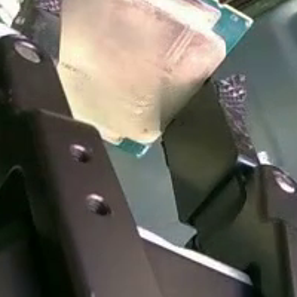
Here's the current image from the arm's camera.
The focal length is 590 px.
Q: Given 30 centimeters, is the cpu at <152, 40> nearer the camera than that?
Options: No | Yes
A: Yes
